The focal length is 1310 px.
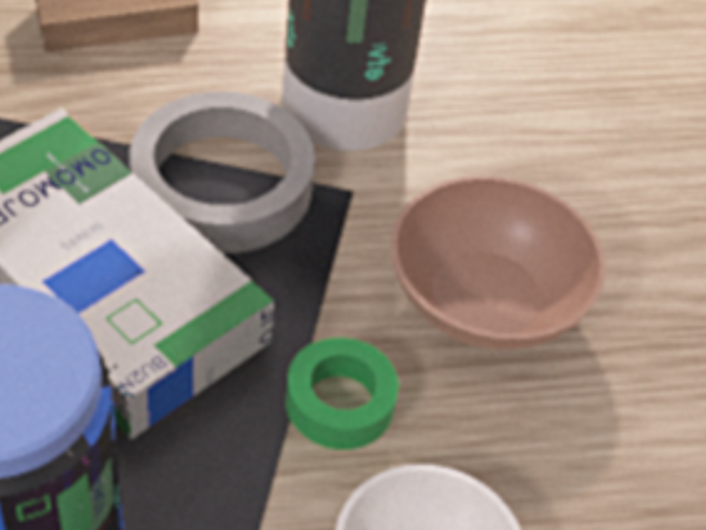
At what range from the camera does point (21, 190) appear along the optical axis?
669mm

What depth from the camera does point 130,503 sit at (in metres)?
0.60

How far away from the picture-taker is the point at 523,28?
84.3 cm

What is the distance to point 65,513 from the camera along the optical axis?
0.49 metres

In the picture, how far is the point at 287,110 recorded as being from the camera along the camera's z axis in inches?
30.08

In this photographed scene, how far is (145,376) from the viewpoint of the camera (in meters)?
0.60

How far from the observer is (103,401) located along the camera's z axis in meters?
0.49

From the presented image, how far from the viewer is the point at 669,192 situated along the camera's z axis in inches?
29.94
